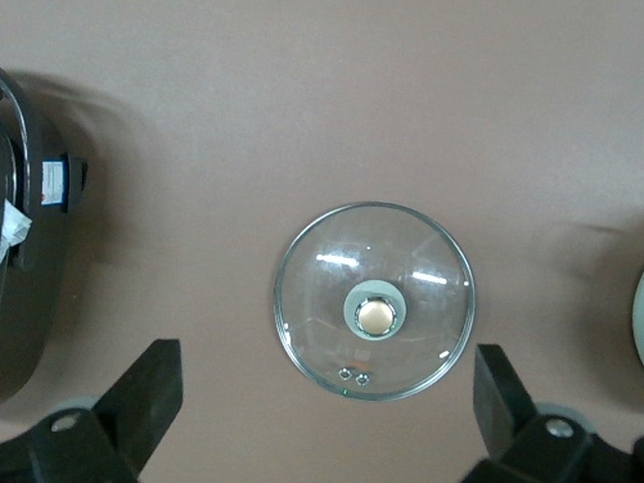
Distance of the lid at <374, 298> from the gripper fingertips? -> 385 mm
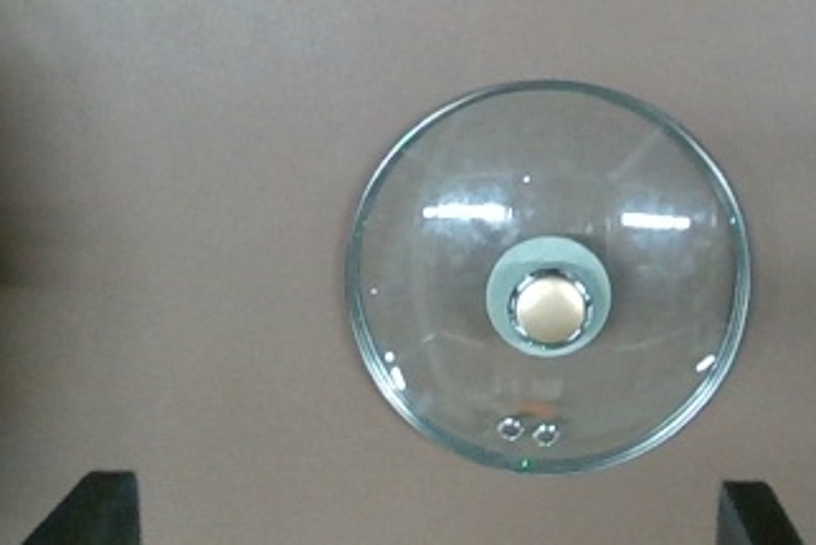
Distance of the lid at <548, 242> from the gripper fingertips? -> 405 mm
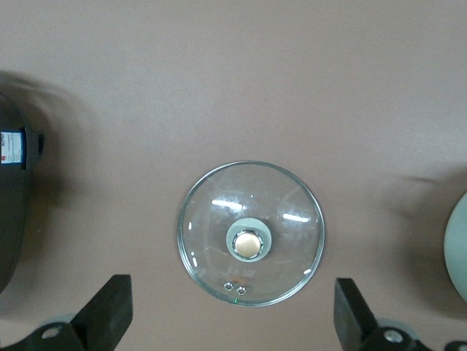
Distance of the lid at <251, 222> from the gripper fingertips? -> 370 mm
